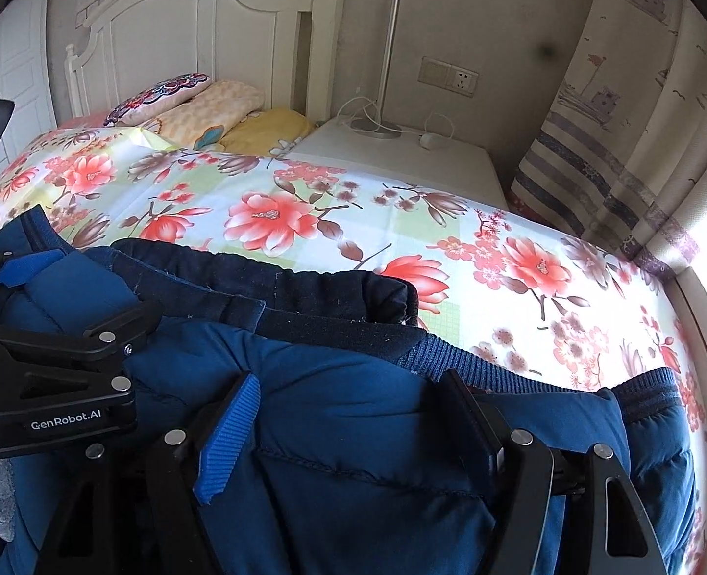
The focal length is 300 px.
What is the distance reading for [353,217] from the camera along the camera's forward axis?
0.243 meters

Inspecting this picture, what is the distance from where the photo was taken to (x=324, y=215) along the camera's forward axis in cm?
23.9

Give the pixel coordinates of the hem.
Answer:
[486,365]

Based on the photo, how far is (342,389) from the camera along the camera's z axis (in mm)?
107

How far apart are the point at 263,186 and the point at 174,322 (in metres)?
0.175

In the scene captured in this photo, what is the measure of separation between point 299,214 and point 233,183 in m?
0.086

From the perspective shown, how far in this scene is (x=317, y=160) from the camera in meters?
0.604

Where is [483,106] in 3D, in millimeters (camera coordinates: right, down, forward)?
(403, -567, 756)

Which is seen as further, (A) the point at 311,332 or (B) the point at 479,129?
(B) the point at 479,129

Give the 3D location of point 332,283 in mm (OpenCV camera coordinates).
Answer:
(-11, -2, 167)

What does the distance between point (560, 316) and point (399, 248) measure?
144 mm

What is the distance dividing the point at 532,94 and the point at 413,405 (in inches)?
39.62

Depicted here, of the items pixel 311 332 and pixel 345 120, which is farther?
pixel 345 120

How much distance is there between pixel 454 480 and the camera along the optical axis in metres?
0.084

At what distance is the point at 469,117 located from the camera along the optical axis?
0.794 meters

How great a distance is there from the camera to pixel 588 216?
498mm

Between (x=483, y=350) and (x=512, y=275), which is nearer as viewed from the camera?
(x=483, y=350)

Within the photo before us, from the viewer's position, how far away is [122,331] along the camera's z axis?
0.098 meters
